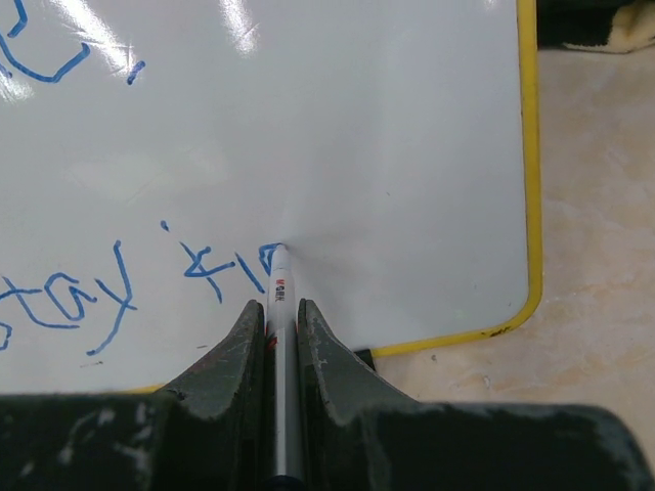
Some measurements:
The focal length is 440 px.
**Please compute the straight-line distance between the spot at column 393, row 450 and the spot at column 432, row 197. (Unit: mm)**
169

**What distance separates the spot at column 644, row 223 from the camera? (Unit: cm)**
27.0

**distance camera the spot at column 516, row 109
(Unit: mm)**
172

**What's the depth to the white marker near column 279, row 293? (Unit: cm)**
15.5

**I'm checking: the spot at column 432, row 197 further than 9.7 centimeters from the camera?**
Yes.

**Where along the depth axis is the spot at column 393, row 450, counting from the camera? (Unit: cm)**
3.2

